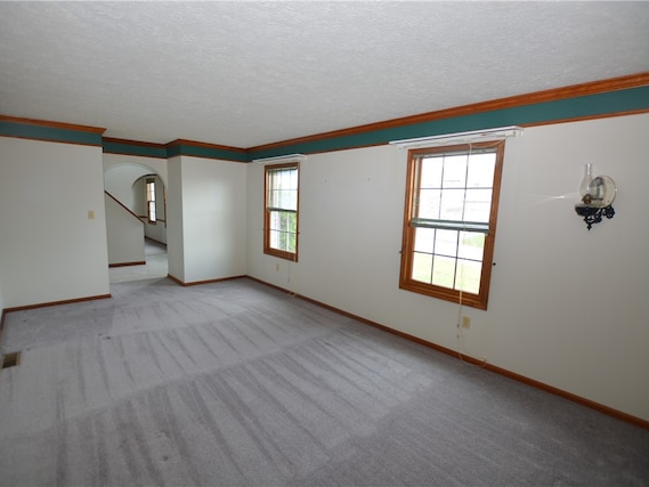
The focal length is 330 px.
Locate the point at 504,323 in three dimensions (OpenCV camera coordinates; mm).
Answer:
(1584, 704, 2980)

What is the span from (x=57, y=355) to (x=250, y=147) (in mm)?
3966

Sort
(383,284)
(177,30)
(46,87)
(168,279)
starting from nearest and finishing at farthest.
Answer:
1. (177,30)
2. (46,87)
3. (383,284)
4. (168,279)

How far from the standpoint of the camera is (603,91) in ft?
7.82

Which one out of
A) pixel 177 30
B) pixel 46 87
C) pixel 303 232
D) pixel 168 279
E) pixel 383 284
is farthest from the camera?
pixel 168 279

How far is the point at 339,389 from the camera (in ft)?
8.79

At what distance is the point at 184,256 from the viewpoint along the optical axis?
545cm

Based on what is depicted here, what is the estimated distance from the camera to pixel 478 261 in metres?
3.14

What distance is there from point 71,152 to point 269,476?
14.9 ft

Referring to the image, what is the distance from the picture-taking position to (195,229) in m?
5.50

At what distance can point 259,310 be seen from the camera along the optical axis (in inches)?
175

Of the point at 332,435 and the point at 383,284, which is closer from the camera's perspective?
the point at 332,435

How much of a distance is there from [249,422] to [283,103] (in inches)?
103

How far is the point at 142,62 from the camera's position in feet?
6.97

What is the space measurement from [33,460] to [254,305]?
294 centimetres

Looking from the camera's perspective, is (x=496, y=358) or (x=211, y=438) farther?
(x=496, y=358)

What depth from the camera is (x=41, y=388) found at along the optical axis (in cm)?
250

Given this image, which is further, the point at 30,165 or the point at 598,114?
the point at 30,165

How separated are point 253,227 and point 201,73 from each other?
12.4 feet

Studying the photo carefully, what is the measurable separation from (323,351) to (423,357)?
0.98 metres

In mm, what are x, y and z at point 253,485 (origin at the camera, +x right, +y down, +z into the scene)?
(-383, 1300, 1769)

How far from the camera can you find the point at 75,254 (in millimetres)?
4390

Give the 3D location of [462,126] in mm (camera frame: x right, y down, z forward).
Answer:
(1266, -1084, 3100)
